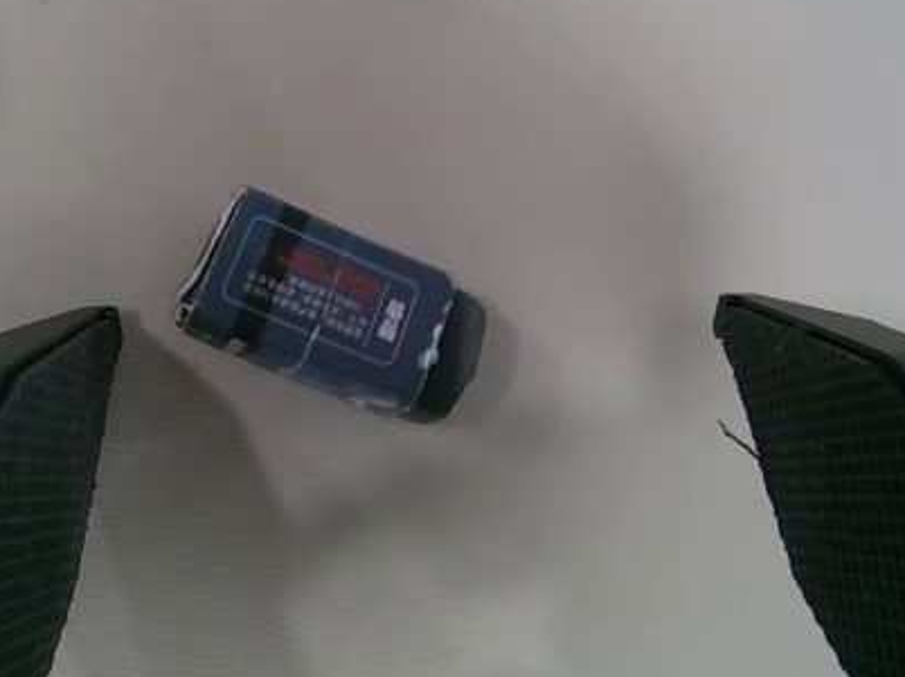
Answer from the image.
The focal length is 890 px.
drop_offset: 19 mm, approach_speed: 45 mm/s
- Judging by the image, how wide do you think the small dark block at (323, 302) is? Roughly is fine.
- Roughly 2 centimeters
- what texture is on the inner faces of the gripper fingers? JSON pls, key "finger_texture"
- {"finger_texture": "fine ridged grid"}
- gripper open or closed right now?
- Open, fingers wide apart
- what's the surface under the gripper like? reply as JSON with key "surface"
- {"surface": "plain light grey or off-white"}
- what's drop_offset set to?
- The drop_offset is set to 19 mm.
